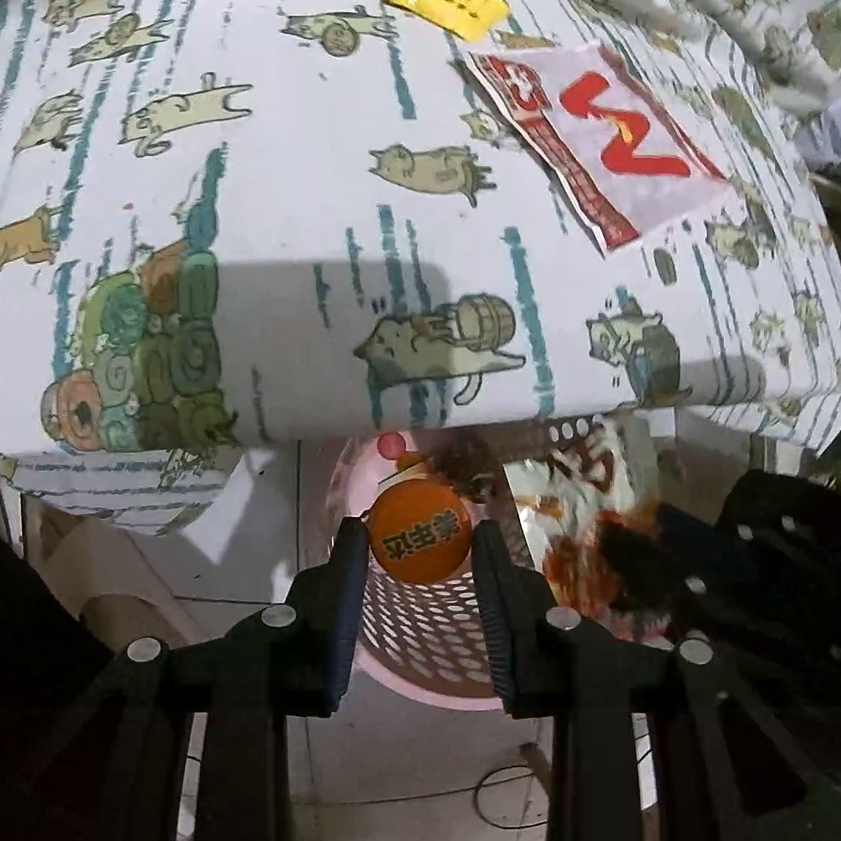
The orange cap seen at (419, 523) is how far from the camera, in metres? 0.121
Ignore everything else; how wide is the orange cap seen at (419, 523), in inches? 1.1
